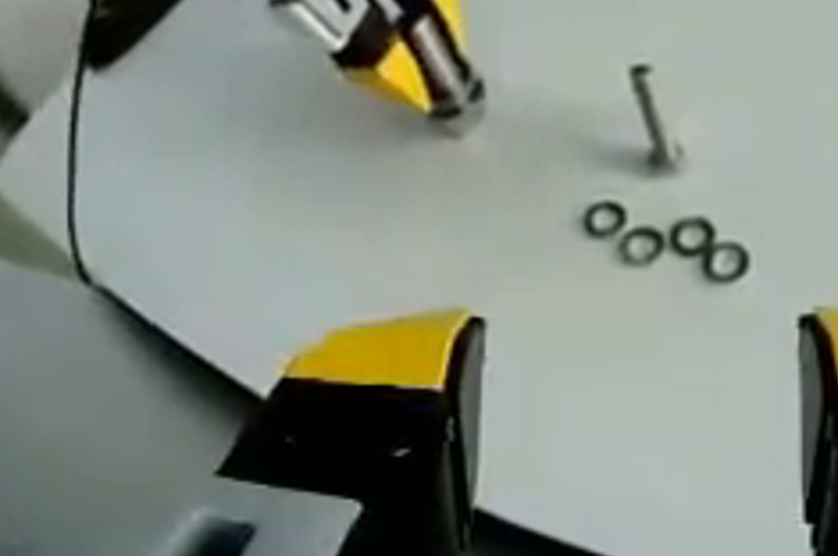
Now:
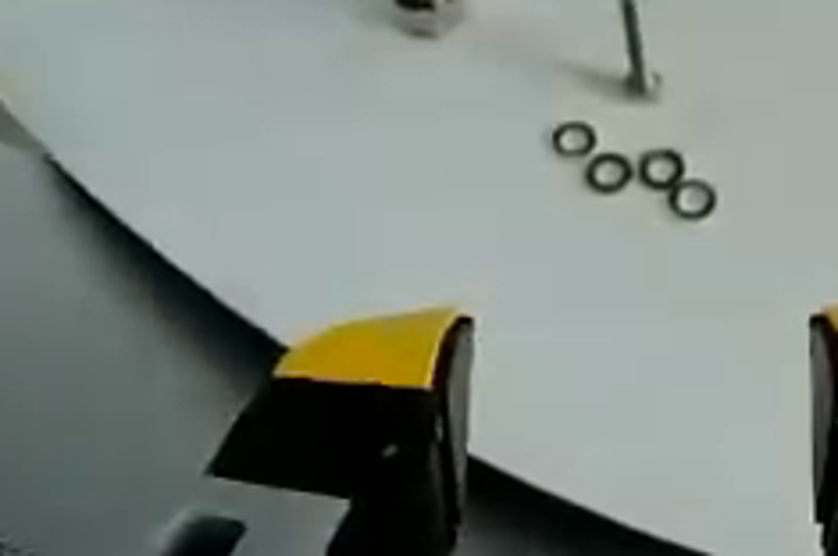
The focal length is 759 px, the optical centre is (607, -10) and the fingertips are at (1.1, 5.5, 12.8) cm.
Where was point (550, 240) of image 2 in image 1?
[589, 317]
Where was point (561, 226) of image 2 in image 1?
[599, 302]
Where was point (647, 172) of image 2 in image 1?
[678, 241]
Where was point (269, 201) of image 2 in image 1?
[317, 308]
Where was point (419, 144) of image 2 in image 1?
[454, 238]
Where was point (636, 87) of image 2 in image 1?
[660, 161]
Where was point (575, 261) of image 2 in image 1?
[615, 335]
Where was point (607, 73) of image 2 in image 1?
[631, 150]
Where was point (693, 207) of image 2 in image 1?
[727, 269]
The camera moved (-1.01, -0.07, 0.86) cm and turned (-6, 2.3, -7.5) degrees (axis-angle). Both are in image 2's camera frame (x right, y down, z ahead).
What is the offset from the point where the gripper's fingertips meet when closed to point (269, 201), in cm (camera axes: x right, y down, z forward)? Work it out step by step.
Same point in image 1: (317, 308)
Lens distortion: too large to triangulate
Depth by eye ≈ 30.6 cm
Right of the camera ≈ -15.1 cm
Down from the camera ≈ 9.4 cm
Offset = (right, down, depth) − fingertips = (-15.1, 9.4, 30.6) − (1.1, 5.5, 12.8) = (-16.2, 3.9, 17.8) cm
Between the fingers? no
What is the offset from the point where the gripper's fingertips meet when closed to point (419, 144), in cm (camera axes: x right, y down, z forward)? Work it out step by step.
Same point in image 1: (454, 238)
Lens distortion: too large to triangulate
Depth by eye ≈ 32.1 cm
Right of the camera ≈ -8.3 cm
Down from the camera ≈ 6.7 cm
Offset = (right, down, depth) − fingertips = (-8.3, 6.7, 32.1) − (1.1, 5.5, 12.8) = (-9.4, 1.2, 19.3) cm
Between the fingers? no
